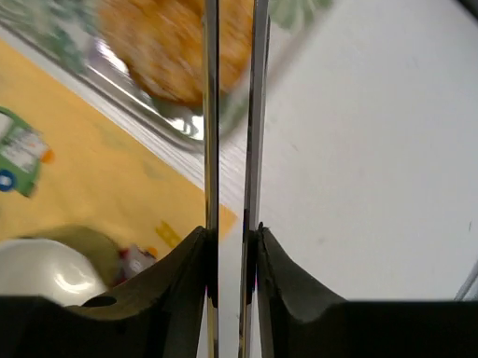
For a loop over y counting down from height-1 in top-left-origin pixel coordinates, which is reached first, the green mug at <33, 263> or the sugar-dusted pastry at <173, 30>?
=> the green mug
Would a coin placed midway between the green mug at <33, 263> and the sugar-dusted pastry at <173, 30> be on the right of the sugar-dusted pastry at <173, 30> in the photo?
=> no
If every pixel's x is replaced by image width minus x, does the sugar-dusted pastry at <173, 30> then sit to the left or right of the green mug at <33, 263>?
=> left
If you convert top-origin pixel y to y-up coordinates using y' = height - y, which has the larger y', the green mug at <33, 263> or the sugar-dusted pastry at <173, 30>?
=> the sugar-dusted pastry
